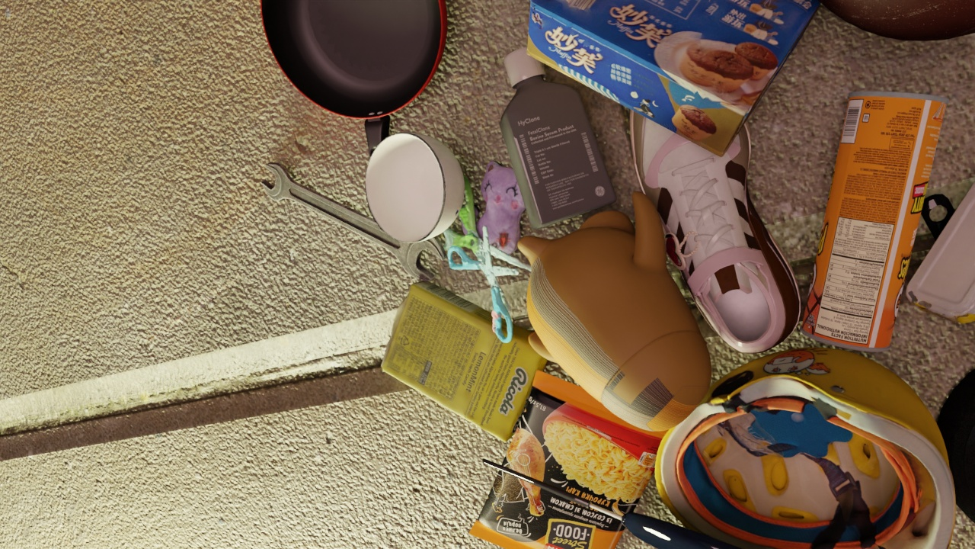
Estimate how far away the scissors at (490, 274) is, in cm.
72.8
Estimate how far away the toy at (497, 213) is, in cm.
75.9
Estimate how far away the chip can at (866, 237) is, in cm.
61.3
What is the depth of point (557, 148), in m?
0.682
